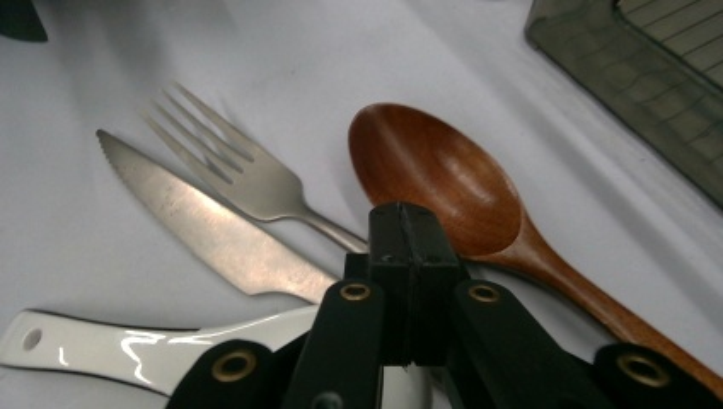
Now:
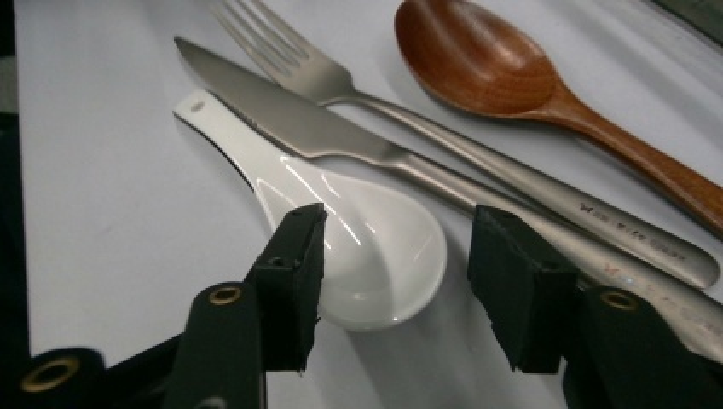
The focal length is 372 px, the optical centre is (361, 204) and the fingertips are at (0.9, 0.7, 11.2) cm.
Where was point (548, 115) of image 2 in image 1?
[513, 259]
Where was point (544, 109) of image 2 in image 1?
[509, 252]
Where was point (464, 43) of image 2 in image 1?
[426, 164]
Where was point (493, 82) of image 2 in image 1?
[456, 213]
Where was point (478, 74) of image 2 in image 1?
[439, 201]
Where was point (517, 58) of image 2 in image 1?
[481, 188]
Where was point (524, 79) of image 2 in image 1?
[488, 212]
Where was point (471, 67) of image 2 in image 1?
[431, 192]
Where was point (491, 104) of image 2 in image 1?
[453, 239]
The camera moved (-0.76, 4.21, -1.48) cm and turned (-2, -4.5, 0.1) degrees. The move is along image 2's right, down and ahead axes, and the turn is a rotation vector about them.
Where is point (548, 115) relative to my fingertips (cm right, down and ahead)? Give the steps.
Same point in image 1: (513, 259)
Lens distortion: small
With the camera's turn undone = (513, 259) rotated by (2, 4.5, -0.1) degrees = (548, 247)
Disparity in y = 247 - 115 = 132 px
Pixels from centre = 247 - 204 = 43 px
Depth = (focal length * move down - pixels from centre * move ahead) / disparity = (372 * 4.21 - 43 * (-1.48)) / 132 = (1566.12 - (-63.64)) / 132 = 1629.76 / 132 = 12.3 cm
Right of the camera = (x - centre x) * depth / focal length = (548 - 361) * 12.3 / 372 = 6.2 cm
Down from the camera = (y - centre y) * depth / focal length = (115 - 204) * 12.3 / 372 = -2.9 cm
Offset = (right, down, depth) - fingertips = (6.2, -2.9, 12.3) - (0.9, 0.7, 11.2) = (5.3, -3.6, 1.1) cm
If I closed now, would that point be between the fingertips? no
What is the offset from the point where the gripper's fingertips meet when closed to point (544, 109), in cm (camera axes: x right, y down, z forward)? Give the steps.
Same point in image 1: (509, 252)
Lens distortion: small
With the camera's turn undone = (509, 252) rotated by (2, 4.5, -0.1) degrees = (543, 240)
Disparity in y = 240 - 109 = 131 px
Pixels from centre = 240 - 204 = 36 px
Depth = (focal length * move down - pixels from centre * move ahead) / disparity = (372 * 4.21 - 36 * (-1.48)) / 131 = (1566.12 - (-53.28)) / 131 = 1619.4 / 131 = 12.4 cm
Right of the camera = (x - centre x) * depth / focal length = (544 - 361) * 12.4 / 372 = 6.1 cm
Down from the camera = (y - centre y) * depth / focal length = (109 - 204) * 12.4 / 372 = -3.2 cm
Offset = (right, down, depth) - fingertips = (6.1, -3.2, 12.4) - (0.9, 0.7, 11.2) = (5.2, -3.9, 1.2) cm
If I closed now, would that point be between the fingertips? no
